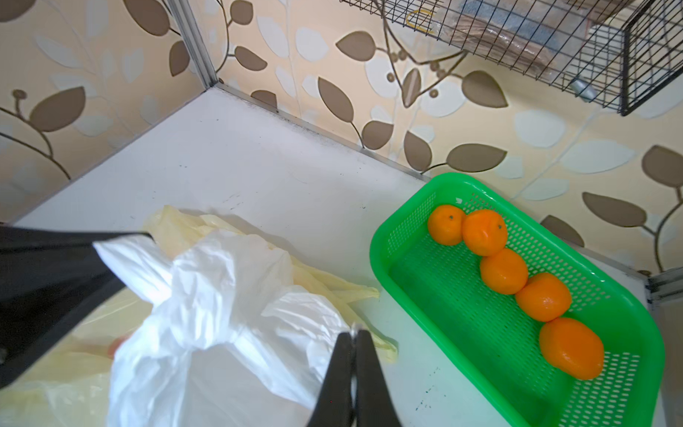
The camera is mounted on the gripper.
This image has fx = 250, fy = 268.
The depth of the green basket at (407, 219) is 43.2 cm.
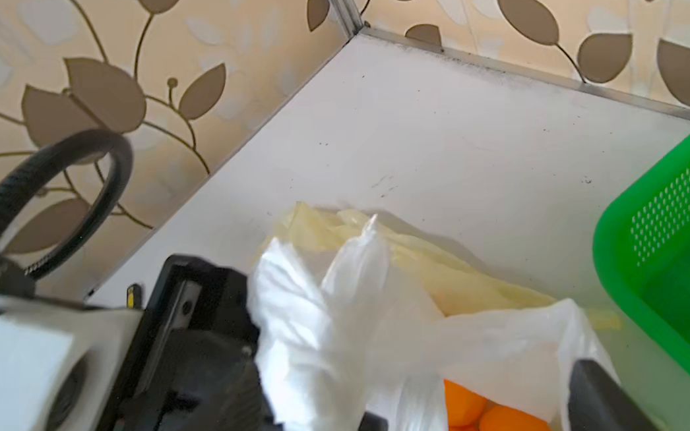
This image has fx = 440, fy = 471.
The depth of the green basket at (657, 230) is 40.7 cm.
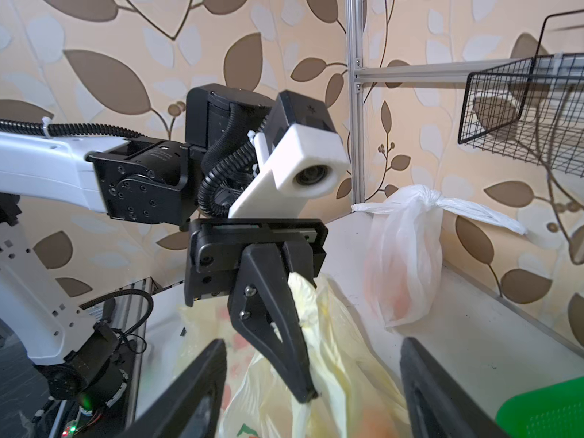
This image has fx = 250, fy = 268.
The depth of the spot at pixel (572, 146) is 34.0 cm.
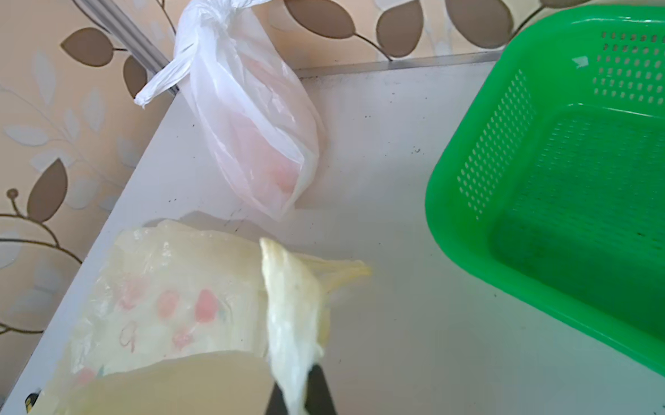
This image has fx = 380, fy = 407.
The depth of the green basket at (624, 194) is 37.8 cm.
